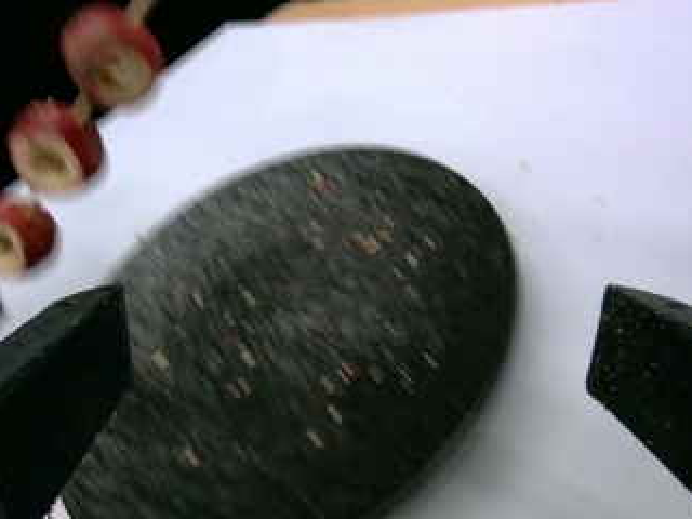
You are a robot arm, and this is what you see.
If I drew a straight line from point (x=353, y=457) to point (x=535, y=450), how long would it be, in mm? ~57 millimetres
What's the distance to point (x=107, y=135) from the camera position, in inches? ~18.9 inches
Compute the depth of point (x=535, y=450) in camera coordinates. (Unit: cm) ~15.0 centimetres
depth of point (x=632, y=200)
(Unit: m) ~0.201 metres
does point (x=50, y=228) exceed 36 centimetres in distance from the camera No
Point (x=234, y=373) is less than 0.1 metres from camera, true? No
